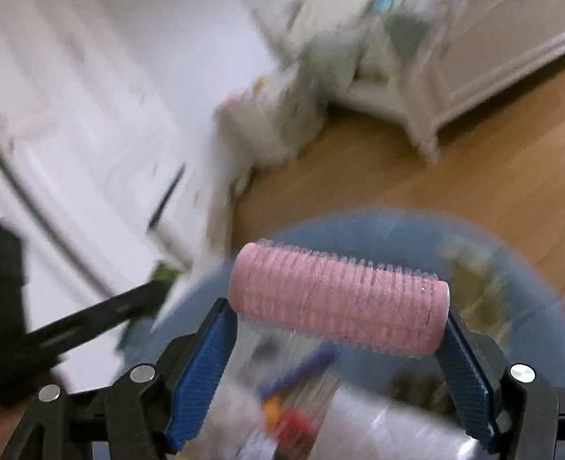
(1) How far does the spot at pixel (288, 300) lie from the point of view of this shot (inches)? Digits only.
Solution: 4.2
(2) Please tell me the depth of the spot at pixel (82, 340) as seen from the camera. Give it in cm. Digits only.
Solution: 16.9
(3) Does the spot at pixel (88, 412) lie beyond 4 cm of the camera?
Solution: Yep.
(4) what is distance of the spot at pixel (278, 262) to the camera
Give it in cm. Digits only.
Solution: 11.3
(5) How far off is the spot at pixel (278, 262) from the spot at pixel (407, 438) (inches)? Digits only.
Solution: 5.6
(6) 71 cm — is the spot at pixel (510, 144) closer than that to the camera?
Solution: Nope.
